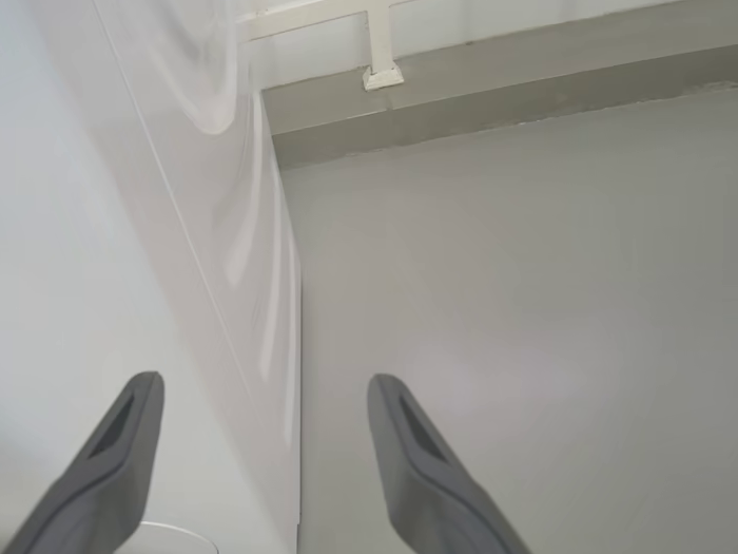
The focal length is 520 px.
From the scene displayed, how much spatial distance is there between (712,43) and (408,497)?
109.1 centimetres

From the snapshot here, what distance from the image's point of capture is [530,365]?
567mm

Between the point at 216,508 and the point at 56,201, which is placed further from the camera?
the point at 216,508

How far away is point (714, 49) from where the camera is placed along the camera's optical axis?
0.94 metres

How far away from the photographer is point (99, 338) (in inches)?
8.11

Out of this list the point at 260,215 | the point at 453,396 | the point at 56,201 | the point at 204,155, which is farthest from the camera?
the point at 453,396

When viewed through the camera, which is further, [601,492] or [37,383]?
[601,492]

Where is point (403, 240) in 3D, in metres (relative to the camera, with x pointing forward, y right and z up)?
(0.753, 0.044, 0.050)

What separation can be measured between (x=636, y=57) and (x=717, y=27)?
0.532ft

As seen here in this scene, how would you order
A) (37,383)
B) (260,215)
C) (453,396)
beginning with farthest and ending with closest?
(453,396) > (260,215) > (37,383)

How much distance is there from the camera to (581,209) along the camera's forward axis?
0.76m

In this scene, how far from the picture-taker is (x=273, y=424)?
359 mm

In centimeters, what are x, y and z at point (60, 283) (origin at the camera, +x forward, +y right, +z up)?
(18.5, -12.2, -0.2)

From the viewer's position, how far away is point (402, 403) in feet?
0.32

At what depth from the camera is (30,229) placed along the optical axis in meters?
0.17

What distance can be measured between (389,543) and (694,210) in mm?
571

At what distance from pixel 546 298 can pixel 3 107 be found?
0.59 meters

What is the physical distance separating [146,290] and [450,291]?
1.666ft

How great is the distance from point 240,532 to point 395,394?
11.77 inches

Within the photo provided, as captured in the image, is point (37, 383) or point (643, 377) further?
point (643, 377)

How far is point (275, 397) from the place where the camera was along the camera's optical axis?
0.39 meters

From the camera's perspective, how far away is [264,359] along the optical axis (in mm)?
353

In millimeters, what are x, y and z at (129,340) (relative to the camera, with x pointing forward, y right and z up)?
(208, -104, -28)
